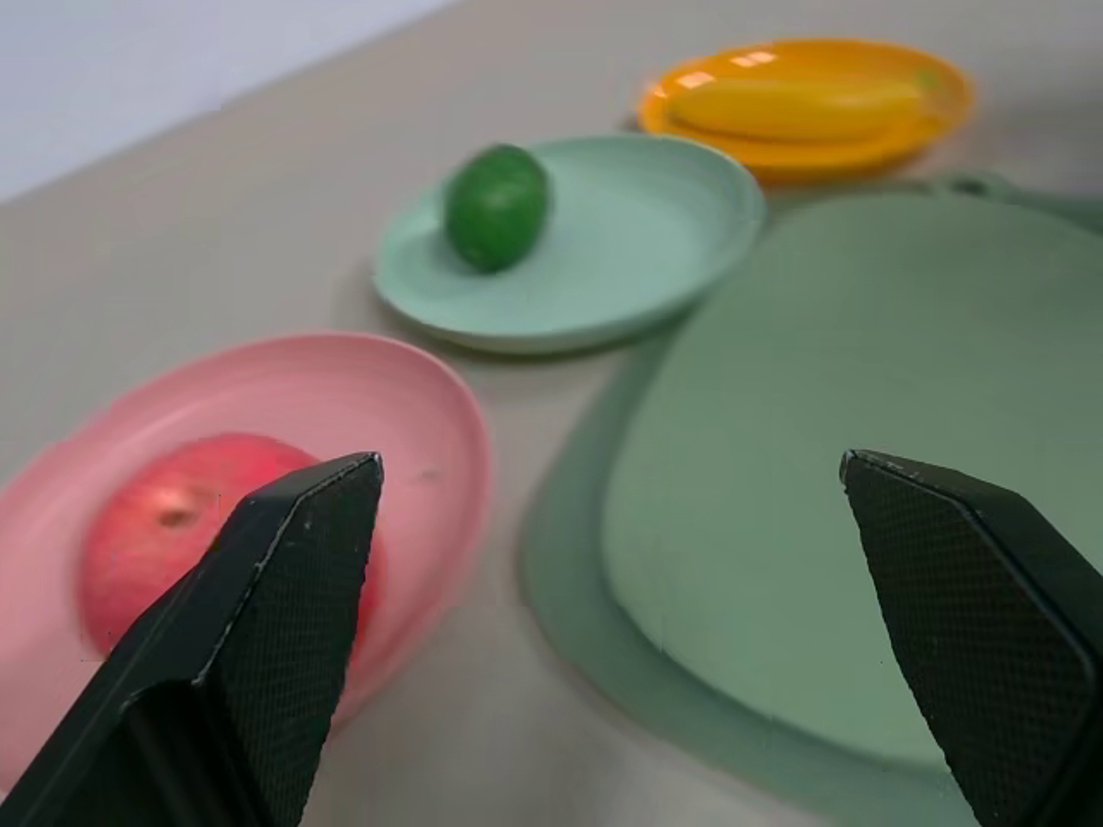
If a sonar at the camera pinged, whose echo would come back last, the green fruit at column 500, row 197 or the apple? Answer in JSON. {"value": "the green fruit"}
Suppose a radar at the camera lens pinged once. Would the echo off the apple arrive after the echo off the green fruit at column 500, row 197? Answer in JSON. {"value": "no"}
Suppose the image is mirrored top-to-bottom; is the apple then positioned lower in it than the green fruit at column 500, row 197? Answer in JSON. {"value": "no"}
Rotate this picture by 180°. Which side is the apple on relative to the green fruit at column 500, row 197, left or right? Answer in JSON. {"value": "right"}
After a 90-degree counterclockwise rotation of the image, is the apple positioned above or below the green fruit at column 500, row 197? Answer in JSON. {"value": "below"}
